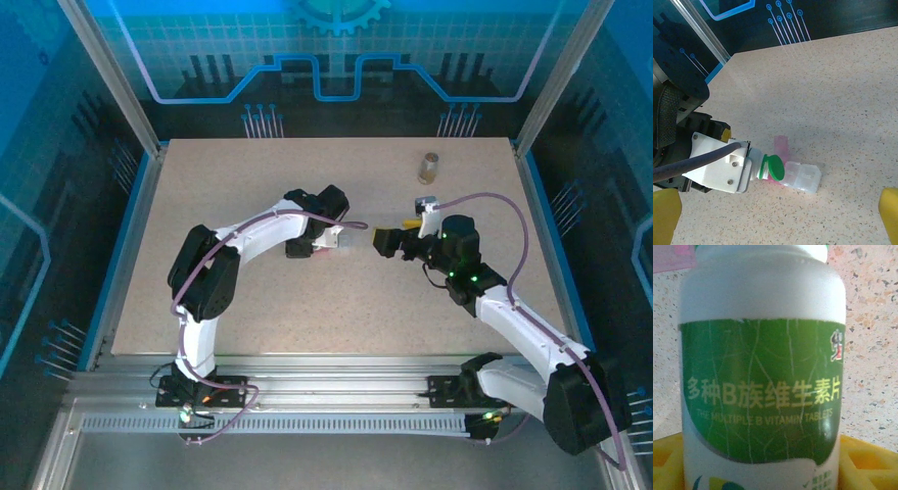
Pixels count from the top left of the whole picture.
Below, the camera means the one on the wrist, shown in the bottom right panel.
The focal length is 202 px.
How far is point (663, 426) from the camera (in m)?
0.370
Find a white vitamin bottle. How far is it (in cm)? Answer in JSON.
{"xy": [762, 370], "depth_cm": 4.6}
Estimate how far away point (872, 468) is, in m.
0.064
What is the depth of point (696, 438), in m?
0.053
